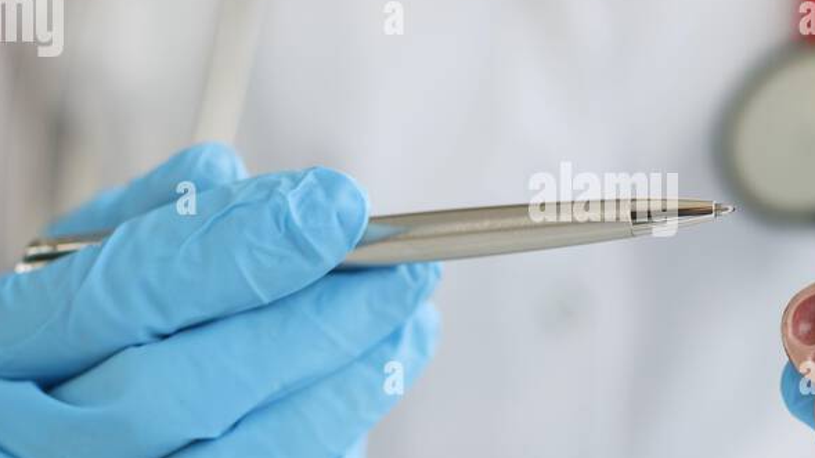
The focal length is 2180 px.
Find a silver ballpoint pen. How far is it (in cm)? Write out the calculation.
Position in the image: (471, 230)
Endpoints: (17, 262), (729, 213)
Apparent size = √((729 − 17)² + (262 − 213)²) = 714 px
Physical size ≈ 13.5 cm
Distance from the camera = focal length × physical size / apparent size = 2180 × 13.5 / 714 = 41.2 cm
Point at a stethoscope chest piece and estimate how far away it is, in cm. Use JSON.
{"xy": [790, 130], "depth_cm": 51.2}
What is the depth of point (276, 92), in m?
0.558
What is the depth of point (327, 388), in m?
0.466
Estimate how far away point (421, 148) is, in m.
0.553
